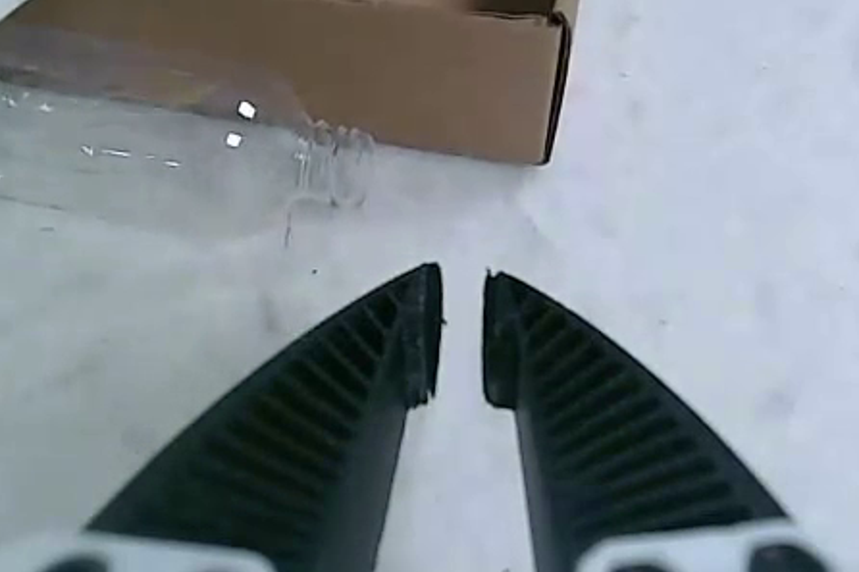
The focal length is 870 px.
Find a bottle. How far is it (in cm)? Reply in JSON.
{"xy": [218, 166], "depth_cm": 22.3}
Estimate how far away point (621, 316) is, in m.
0.20
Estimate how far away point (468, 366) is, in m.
0.20
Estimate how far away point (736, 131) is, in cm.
23.8
